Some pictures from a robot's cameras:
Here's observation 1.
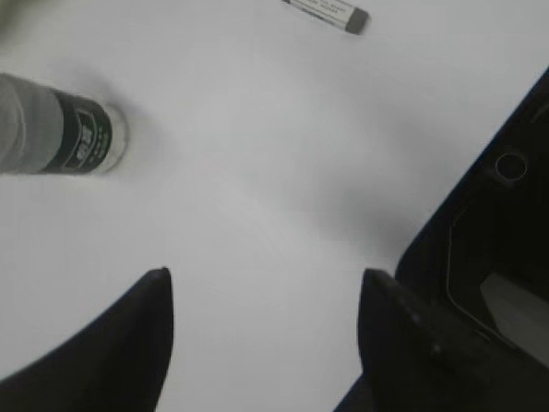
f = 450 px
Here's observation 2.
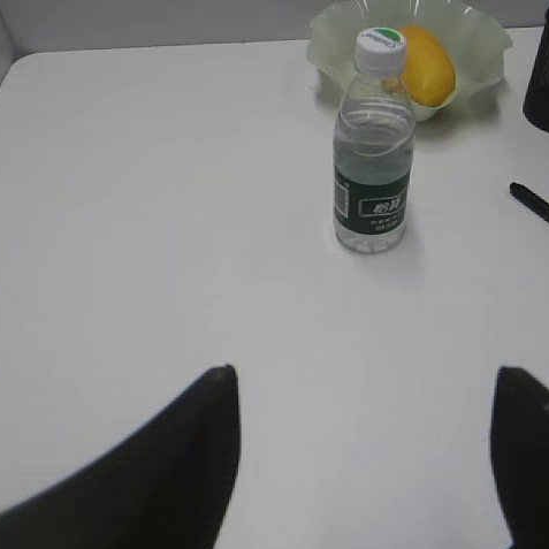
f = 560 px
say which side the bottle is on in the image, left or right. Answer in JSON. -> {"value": "right"}
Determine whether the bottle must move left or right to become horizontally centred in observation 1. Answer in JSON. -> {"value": "right"}
